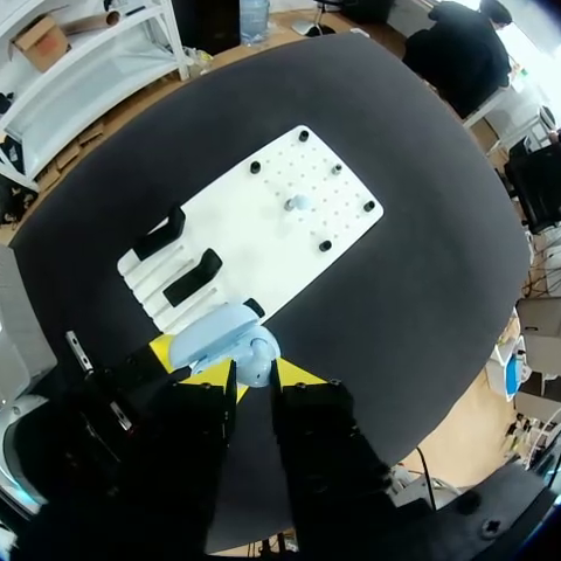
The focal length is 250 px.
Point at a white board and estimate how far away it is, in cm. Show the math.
Pixel: (267, 244)
Edges: (204, 188), (295, 296)
Size in the image = √((295 - 204)² + (296 - 188)²) = 141 px
Actual size ≈ 15.9 cm
Distance from the camera = focal length × actual size / size in the image = 250 × 15.9 / 141 = 28.2 cm
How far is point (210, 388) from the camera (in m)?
0.10
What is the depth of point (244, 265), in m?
0.26
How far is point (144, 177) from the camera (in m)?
0.27
